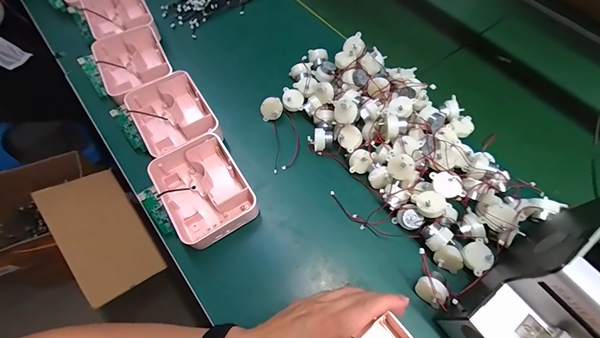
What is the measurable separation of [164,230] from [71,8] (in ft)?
1.396

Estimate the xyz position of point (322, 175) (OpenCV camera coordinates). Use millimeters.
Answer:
(32, 10, 422)

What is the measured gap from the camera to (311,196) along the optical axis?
1.334 feet

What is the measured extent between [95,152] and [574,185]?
4.504 ft

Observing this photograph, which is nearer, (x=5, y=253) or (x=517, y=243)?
(x=517, y=243)

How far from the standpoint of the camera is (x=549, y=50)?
0.704 metres

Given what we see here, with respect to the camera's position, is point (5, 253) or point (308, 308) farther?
point (5, 253)

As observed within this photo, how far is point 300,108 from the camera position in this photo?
0.450m

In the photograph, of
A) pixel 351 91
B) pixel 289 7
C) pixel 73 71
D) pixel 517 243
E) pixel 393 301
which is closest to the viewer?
pixel 393 301

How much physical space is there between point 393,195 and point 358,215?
0.169ft

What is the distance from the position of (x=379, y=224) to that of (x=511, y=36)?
65.9 cm

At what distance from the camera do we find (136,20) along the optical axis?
49.7cm

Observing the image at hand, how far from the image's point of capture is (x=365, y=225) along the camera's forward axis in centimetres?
38.7

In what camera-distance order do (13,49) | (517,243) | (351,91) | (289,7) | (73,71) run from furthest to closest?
1. (13,49)
2. (289,7)
3. (73,71)
4. (351,91)
5. (517,243)

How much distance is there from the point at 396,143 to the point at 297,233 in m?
0.178

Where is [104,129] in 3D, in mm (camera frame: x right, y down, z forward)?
(-285, -58, 433)

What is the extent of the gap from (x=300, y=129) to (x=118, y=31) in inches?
13.92

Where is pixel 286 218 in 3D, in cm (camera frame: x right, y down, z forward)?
(-1.7, 6.6, 39.3)

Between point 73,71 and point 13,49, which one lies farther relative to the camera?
point 13,49

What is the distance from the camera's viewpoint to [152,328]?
306 mm

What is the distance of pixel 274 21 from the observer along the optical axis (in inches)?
24.19

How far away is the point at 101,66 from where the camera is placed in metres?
0.461

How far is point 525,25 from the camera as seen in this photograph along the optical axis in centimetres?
69.6
